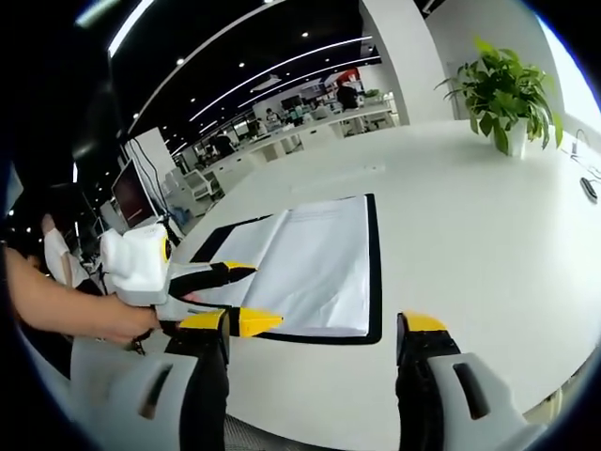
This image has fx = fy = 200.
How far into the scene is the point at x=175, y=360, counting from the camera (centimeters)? 7.2 centimeters
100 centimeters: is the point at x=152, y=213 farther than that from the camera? no
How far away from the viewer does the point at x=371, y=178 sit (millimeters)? 476 millimeters
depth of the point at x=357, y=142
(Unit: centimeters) 84.5 centimeters
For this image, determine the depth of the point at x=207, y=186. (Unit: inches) 114.2 inches
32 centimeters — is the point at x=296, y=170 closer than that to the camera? no
